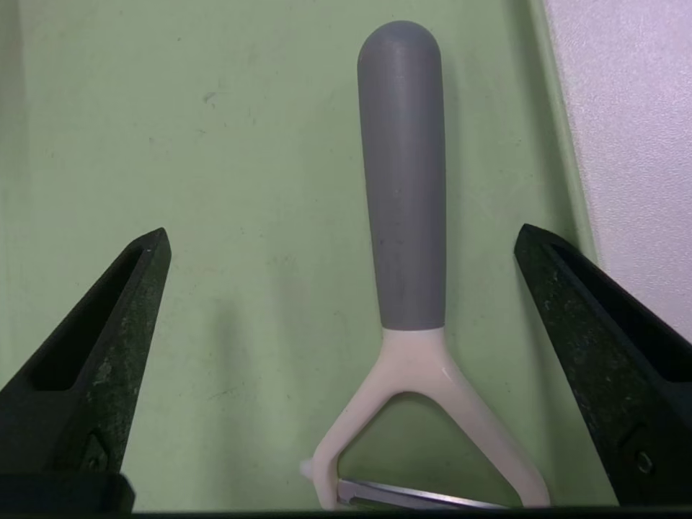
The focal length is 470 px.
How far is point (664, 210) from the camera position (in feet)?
0.39

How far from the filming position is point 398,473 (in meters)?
0.14

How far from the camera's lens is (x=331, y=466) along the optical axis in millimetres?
145

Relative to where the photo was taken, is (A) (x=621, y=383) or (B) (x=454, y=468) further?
(B) (x=454, y=468)

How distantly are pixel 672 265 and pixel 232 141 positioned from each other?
0.14 m

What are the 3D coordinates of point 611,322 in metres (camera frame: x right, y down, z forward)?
(0.048, 0.012, 0.089)

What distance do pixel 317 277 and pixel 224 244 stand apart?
0.128ft

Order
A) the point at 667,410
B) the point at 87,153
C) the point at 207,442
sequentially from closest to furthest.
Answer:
the point at 667,410
the point at 207,442
the point at 87,153

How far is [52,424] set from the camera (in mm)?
64

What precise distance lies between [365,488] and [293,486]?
0.03 meters

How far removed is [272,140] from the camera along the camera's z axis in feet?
0.53

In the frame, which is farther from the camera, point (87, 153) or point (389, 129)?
point (87, 153)

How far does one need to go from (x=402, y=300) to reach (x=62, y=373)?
0.273ft

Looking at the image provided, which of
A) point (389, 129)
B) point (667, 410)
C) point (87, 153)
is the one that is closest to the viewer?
point (667, 410)

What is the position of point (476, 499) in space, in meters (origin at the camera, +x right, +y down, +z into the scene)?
(0.037, 0.068, 0.135)

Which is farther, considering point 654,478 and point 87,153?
point 87,153

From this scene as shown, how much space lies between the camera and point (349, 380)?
14.8 cm

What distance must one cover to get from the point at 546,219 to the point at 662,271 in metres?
0.03

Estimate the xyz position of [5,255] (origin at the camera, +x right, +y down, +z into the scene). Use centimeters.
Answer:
(-16.6, -0.2, 21.1)

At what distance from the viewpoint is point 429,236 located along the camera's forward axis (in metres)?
0.13

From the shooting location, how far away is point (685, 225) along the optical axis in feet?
0.39

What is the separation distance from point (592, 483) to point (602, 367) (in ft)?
0.18

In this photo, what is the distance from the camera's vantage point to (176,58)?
17.5 centimetres
